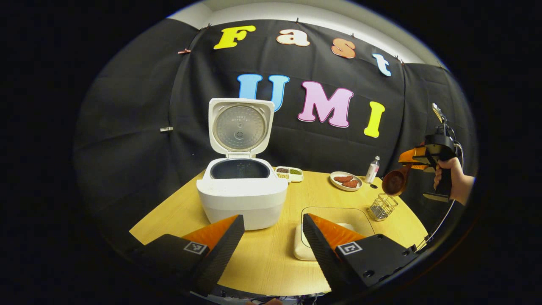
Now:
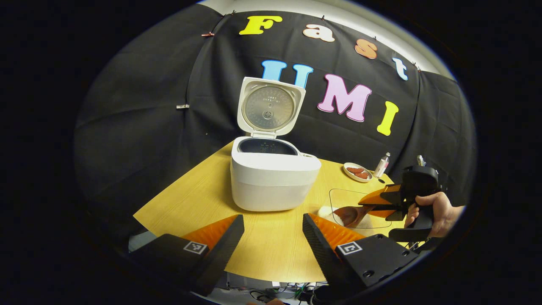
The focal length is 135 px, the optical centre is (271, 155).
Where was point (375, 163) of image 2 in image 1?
[366, 168]
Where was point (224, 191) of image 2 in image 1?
[202, 214]
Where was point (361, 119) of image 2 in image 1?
[346, 124]
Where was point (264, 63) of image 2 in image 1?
[239, 78]
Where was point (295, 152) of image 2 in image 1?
[268, 172]
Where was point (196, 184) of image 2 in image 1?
[180, 206]
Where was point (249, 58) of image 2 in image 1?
[224, 73]
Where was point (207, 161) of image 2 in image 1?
[191, 182]
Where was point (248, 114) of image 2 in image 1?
[220, 136]
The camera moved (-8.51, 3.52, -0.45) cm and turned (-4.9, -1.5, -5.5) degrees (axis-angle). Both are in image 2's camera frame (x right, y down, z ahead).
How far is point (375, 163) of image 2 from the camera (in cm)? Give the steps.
Same point in image 1: (366, 168)
Lens distortion: too large to triangulate
Estimated depth: about 87.3 cm
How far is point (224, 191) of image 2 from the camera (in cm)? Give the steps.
Same point in image 1: (202, 214)
Lens distortion: too large to triangulate
Estimated depth: about 43.4 cm
